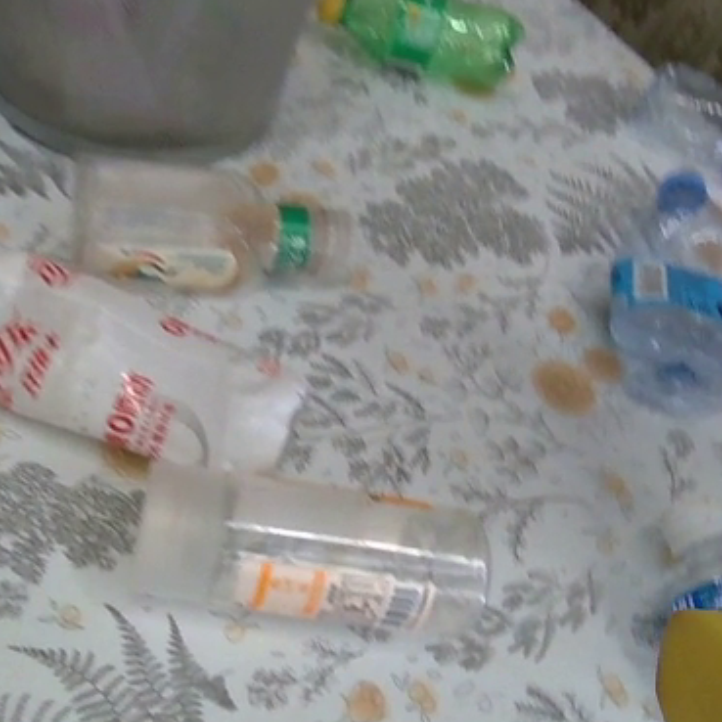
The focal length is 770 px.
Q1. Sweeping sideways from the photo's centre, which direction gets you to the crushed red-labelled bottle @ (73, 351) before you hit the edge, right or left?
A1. left

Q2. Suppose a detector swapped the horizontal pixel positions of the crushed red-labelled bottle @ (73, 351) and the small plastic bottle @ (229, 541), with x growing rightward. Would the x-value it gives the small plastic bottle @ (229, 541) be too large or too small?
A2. too small

